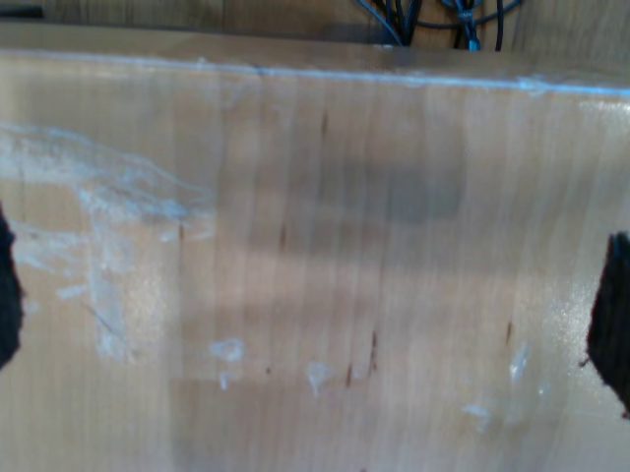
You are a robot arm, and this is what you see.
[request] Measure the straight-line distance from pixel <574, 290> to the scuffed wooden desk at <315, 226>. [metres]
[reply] roughly 0.05 metres
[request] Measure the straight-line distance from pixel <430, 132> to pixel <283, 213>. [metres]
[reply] roughly 0.03 metres
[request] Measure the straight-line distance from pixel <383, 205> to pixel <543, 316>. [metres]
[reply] roughly 0.04 metres
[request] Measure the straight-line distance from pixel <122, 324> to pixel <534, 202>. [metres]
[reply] roughly 0.09 metres
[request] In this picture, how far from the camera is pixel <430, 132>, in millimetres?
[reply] It's about 109 millimetres away.
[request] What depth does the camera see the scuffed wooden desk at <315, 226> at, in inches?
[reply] It's roughly 5 inches from the lens.
